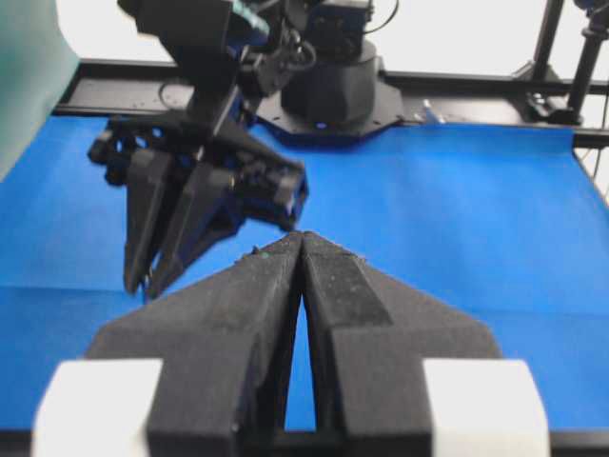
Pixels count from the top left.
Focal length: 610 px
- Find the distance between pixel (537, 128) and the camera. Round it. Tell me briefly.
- Looks like 0.72 meters.
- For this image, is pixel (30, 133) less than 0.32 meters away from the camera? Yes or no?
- No
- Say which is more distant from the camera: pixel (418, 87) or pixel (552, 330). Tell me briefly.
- My answer is pixel (418, 87).
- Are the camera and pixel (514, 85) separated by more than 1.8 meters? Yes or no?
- No
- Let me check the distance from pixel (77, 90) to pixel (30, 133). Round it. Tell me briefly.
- approx 0.13 meters
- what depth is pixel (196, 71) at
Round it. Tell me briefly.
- Somewhere near 0.35 meters.
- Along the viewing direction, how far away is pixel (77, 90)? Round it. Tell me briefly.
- It's about 0.80 meters away.
